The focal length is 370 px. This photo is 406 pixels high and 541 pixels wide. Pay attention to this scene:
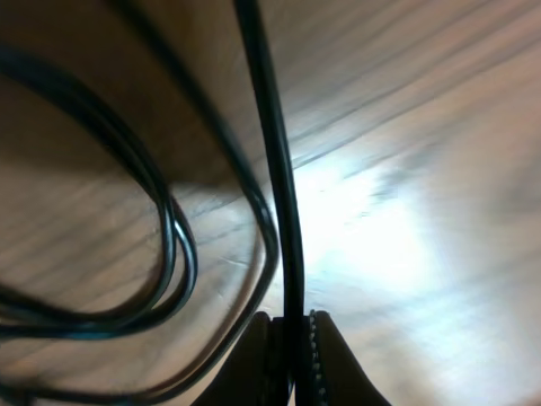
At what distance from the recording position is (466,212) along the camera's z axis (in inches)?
5.52

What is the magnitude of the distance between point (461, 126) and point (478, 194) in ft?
0.099

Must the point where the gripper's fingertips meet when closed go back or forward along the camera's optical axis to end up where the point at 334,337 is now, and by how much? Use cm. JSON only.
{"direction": "back", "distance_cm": 1.8}

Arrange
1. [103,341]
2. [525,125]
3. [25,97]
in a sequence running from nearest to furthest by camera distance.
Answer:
[25,97], [525,125], [103,341]

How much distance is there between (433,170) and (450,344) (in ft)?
0.316

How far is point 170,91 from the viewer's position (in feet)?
0.360

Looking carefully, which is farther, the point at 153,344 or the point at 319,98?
the point at 153,344

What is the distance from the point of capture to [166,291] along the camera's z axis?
0.141 metres

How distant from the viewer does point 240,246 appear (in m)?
0.135

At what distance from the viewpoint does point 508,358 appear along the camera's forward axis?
18.5cm

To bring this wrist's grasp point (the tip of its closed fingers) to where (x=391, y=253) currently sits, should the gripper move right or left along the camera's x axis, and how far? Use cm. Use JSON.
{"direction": "right", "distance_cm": 4.4}

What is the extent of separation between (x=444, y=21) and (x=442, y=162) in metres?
0.047

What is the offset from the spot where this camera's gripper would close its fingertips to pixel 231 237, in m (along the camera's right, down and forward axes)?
(-0.019, -0.021, 0.038)

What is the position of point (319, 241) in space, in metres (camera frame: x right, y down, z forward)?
(0.019, 0.015, 0.139)

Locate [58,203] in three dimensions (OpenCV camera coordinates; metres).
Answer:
(-0.068, 0.000, 0.121)

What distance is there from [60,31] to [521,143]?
15.4 cm

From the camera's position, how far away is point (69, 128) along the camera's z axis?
11.1 centimetres

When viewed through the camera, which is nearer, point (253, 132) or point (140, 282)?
point (253, 132)

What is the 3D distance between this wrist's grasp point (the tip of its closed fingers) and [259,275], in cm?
4.9

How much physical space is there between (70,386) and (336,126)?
0.494 ft

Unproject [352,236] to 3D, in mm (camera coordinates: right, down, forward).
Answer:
(31, 13, 139)

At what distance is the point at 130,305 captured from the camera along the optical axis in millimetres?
141

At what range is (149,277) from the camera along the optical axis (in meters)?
0.137

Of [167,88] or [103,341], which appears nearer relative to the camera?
[167,88]

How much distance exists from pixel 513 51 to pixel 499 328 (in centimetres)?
13.1

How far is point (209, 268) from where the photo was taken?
0.138 m

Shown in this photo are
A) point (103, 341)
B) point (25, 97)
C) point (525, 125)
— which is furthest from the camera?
point (103, 341)
